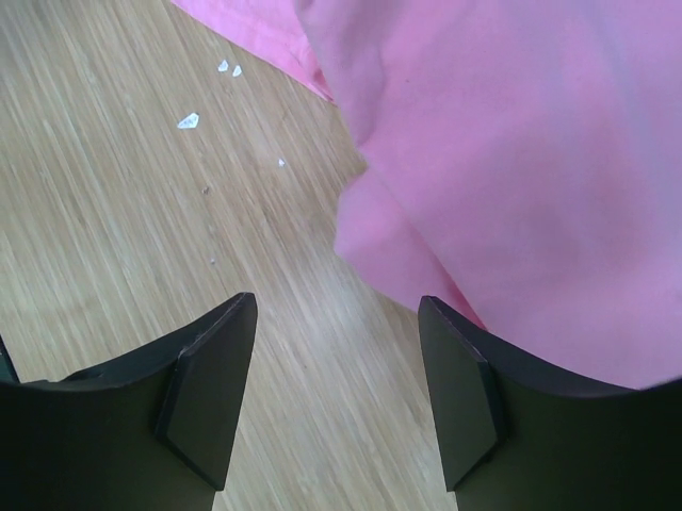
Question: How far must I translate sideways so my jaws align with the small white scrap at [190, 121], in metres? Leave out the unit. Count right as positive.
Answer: -0.10

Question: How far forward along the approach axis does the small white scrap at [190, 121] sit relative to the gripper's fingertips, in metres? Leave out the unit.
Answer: 0.16

